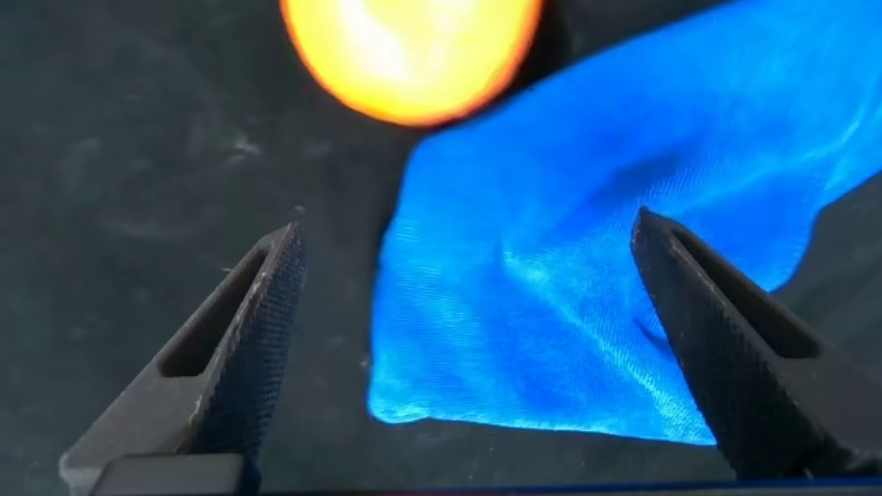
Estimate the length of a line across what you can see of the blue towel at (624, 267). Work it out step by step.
True size: about 15.0 cm
Edge pixels: (613, 434), (640, 38)
Size in the image = sqrt((640 - 613)^2 + (434 - 38)^2) = 397 px
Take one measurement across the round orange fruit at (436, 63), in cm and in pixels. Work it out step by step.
True size: about 6.2 cm
Edge pixels: (303, 63), (521, 63)
Size in the image = 521 - 303 = 218 px
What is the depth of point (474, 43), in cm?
11.6
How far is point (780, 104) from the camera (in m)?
0.148
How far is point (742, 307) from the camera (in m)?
0.088
